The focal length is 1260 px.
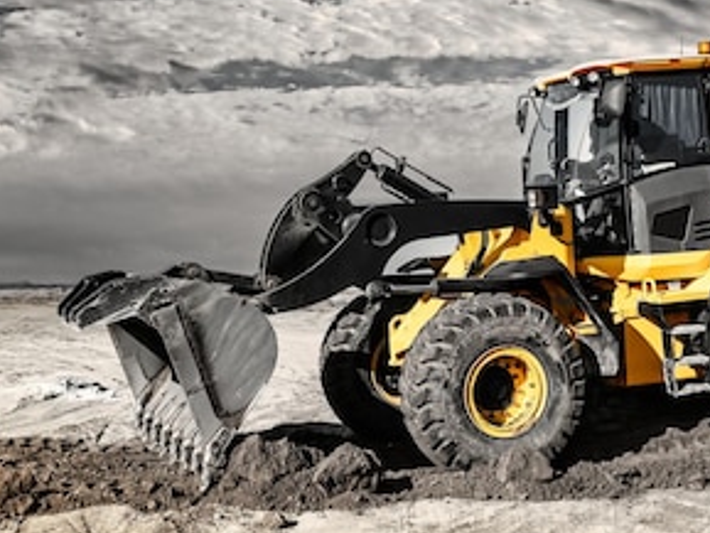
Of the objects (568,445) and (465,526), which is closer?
(465,526)

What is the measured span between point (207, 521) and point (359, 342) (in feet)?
7.27

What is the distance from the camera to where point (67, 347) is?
17448 millimetres

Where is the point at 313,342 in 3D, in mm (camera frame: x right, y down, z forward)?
(-596, 1093, 18008)

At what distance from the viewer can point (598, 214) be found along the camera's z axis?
964 cm

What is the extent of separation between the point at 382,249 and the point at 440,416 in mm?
1245

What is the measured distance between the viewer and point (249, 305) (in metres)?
7.96

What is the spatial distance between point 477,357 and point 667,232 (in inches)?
88.9

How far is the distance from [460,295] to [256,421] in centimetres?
310

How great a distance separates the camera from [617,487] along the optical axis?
26.0 ft

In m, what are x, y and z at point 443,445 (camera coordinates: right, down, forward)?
(0.57, 1.15, 8.06)

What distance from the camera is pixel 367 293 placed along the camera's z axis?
8.62 meters

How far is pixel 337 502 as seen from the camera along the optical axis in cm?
755

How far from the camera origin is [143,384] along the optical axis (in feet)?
32.5

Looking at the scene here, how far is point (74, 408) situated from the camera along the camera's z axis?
11.7 meters

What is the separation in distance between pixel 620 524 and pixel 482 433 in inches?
51.0

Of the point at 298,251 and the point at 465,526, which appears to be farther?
the point at 298,251

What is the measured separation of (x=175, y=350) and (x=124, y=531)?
1354 millimetres

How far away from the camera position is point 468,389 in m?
8.12

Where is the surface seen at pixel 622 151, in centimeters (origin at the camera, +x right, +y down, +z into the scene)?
(203, -87, 952)

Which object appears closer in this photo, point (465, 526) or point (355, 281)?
point (465, 526)
